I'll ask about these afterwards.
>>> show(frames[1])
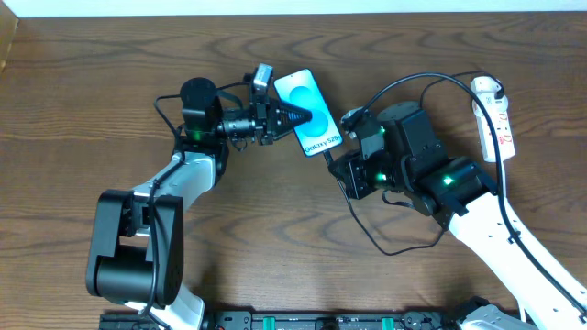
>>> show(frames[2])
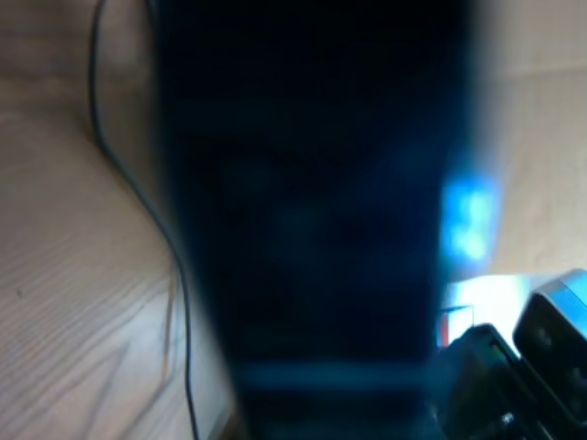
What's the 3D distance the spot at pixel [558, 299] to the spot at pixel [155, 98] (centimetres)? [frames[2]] My estimate is 41.1 cm.
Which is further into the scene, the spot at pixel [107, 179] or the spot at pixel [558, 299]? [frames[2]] It's the spot at pixel [107, 179].
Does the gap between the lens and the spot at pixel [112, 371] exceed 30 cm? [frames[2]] Yes.
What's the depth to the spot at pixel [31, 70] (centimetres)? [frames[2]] It's roughly 31.8 cm from the lens.
